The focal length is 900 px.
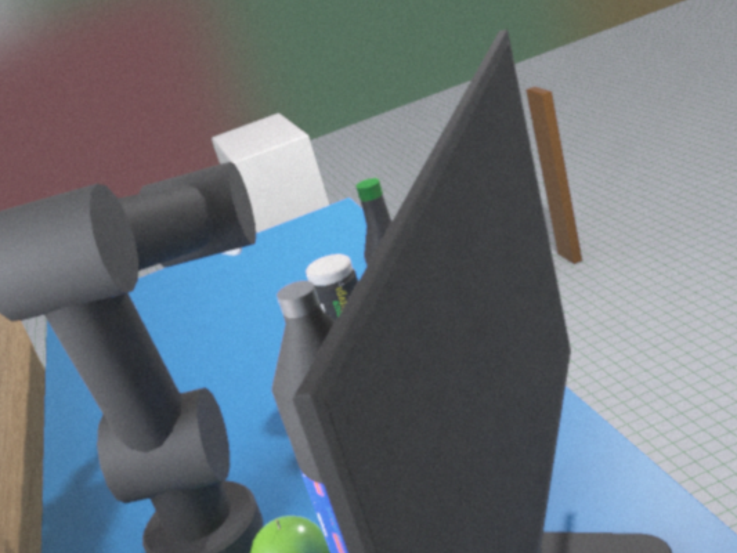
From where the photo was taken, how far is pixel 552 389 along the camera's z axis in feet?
2.57

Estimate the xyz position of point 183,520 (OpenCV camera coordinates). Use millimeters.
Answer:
(-183, 242, 879)

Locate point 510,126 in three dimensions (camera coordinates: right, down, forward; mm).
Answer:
(113, -120, 732)

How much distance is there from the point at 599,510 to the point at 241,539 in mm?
344

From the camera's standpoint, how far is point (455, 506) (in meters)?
0.48

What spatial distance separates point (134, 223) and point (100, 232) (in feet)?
0.30

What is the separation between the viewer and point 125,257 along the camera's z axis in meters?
0.75

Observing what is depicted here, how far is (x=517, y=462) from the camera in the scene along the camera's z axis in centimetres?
63.3

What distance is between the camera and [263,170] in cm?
243.4

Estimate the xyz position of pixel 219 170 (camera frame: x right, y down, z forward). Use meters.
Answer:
(-0.160, -0.113, 0.956)

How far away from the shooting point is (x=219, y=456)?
2.876 feet

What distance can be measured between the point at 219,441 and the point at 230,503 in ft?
0.27

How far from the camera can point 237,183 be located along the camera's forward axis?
98.2 cm

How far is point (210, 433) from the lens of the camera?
2.850ft

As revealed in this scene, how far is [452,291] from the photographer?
524 mm
